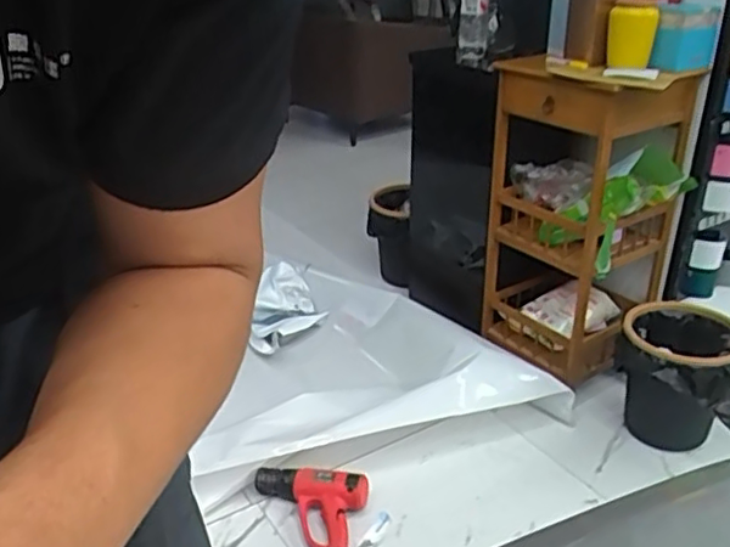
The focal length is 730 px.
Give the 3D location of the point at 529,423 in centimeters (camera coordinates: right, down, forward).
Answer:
(40.4, 36.8, 179.3)

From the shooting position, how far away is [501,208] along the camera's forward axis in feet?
5.87

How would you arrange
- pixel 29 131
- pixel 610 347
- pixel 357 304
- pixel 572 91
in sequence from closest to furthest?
pixel 29 131
pixel 572 91
pixel 610 347
pixel 357 304

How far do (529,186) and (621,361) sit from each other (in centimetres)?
47.5

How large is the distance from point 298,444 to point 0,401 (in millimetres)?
1166

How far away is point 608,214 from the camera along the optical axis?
152.3cm

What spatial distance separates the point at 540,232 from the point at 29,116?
60.54 inches

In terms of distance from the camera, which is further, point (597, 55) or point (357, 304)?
point (357, 304)

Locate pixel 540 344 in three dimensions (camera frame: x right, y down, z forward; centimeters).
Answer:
(43.9, 17.8, 182.5)

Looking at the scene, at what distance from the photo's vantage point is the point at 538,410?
1.81 m

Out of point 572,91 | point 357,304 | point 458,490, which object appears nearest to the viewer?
point 572,91

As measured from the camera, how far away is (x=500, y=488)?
1.64 meters

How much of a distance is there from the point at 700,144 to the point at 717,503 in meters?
0.82

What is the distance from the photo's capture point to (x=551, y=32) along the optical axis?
1.58m

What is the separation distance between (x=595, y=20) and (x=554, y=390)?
2.719 feet

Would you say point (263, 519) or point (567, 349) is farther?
point (567, 349)

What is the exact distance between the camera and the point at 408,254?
2246mm

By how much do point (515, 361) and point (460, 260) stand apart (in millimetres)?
685

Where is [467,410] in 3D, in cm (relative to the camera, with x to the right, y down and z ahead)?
(24.4, 32.5, 173.7)

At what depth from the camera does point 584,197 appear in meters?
1.59

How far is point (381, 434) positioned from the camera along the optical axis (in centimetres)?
172.5

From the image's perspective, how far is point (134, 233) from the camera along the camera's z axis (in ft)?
1.14
